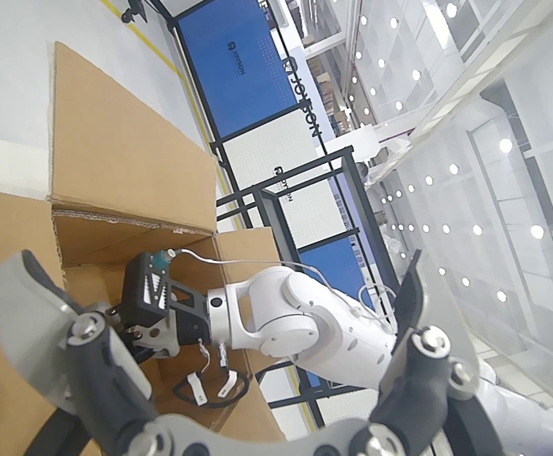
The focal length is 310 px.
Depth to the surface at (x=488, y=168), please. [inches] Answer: 183.6 in
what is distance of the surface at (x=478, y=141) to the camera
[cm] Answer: 468.2 cm
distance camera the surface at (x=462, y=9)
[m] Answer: 3.977 m
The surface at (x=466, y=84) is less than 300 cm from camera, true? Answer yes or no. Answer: no
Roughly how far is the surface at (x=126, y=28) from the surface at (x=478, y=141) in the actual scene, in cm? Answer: 479.5 cm
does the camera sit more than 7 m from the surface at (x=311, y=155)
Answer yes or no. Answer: no
